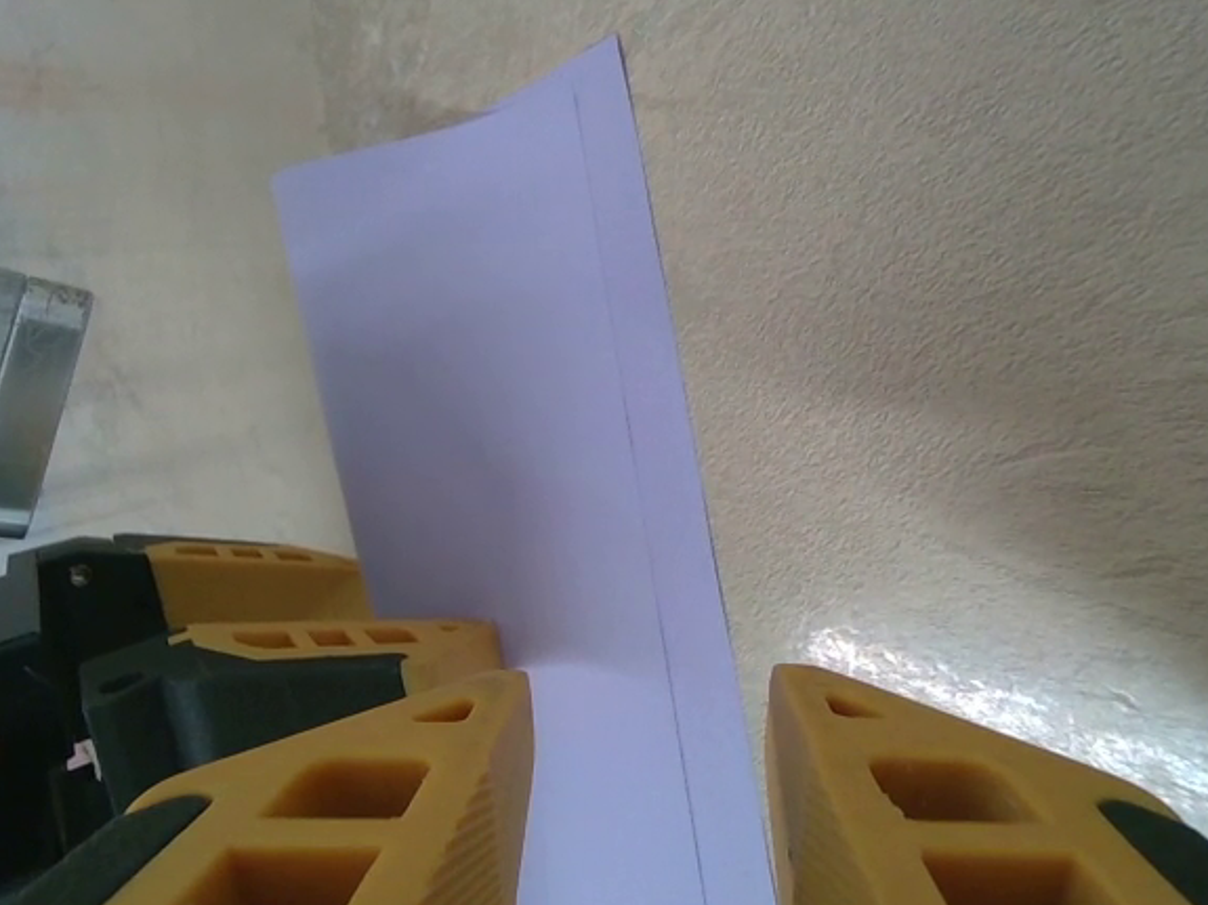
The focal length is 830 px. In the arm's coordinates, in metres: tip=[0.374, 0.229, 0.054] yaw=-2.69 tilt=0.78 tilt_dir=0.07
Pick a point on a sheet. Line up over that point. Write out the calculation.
Sheet: pixel (486, 372)
Going straight down, the gripper lands at: (846, 589)
Error right in the picture ≈ -0.087 m
Error up in the picture ≈ 0.024 m
Picture right, in the arm's axes = (cos(yaw), sin(yaw)) = (cos(-2.69), sin(-2.69)) = (-0.900, -0.436)
Picture up, in the arm's axes = (-sin(yaw), cos(yaw)) = (0.436, -0.900)
Move = error right × picture right + error up × picture up = -0.087 × (-0.900, -0.436) + 0.024 × (0.436, -0.900) = (0.089, 0.016) m
Goal = tip + move = (0.374, 0.229) + (0.089, 0.016) = (0.463, 0.245) m
Distance to move = √(0.089² + 0.016²) = 0.090 m
Lined up before the move (within 0.02 m)? 0.090 ≥ 0.02, so no
